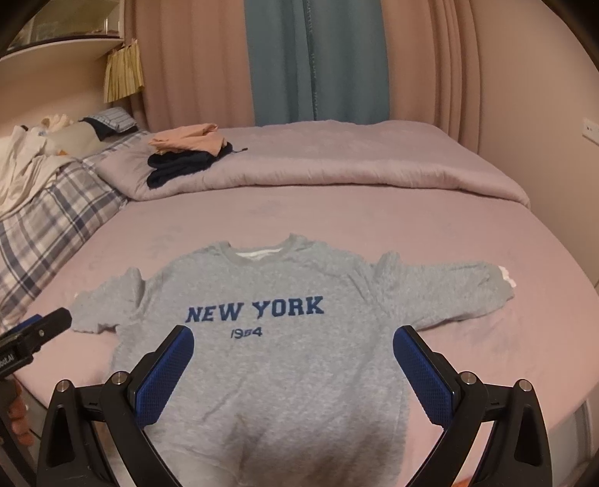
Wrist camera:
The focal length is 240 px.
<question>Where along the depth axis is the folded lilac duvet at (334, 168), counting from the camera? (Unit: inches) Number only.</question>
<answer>25.6</answer>
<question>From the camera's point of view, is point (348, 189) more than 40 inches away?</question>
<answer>No.</answer>
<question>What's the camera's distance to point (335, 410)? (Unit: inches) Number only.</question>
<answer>8.1</answer>
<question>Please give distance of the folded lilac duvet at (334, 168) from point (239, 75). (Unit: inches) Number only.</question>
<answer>40.0</answer>
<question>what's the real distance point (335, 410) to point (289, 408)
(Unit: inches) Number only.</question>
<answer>1.9</answer>
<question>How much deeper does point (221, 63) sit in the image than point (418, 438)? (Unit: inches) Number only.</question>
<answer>35.5</answer>
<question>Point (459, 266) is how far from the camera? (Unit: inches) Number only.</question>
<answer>14.5</answer>
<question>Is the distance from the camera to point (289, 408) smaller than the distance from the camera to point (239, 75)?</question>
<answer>Yes.</answer>
